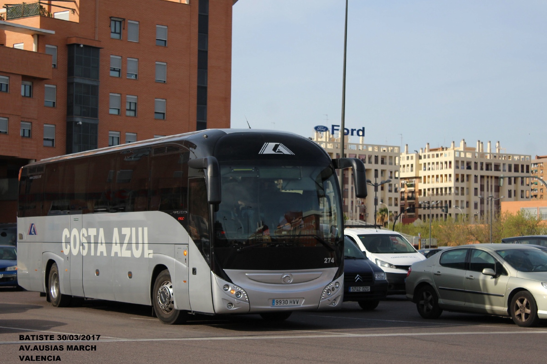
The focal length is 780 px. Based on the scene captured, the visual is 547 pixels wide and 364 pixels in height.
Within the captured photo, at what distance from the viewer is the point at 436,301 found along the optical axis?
1583 cm

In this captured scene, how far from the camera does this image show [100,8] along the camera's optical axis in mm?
62524

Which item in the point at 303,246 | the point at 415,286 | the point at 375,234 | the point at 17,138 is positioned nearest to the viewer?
the point at 303,246

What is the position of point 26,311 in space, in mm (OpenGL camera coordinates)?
(-5442, -2853, -17203)

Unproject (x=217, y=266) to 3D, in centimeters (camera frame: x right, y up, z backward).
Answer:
(-93, -139, -1281)

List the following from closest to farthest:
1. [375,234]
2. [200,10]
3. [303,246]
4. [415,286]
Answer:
[303,246] < [415,286] < [375,234] < [200,10]

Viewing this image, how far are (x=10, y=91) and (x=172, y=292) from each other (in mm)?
44587

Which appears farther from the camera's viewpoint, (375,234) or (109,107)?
(109,107)

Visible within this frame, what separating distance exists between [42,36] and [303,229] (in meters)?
50.6

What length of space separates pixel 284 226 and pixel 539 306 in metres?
4.73

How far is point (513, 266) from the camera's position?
14511mm

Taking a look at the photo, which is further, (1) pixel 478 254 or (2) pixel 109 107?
(2) pixel 109 107

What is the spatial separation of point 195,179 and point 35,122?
4732 cm

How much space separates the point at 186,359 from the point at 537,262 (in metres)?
7.72

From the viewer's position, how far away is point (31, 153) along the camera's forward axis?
57058 mm

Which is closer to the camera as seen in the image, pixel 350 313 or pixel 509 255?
pixel 509 255

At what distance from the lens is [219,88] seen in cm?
6846

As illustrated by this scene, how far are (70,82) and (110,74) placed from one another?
12.4 ft

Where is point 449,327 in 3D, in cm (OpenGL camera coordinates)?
(324, -267, -1439)

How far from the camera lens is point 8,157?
184 feet

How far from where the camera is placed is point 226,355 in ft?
33.4

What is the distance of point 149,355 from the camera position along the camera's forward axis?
32.9 ft

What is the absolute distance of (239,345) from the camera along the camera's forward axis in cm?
1120
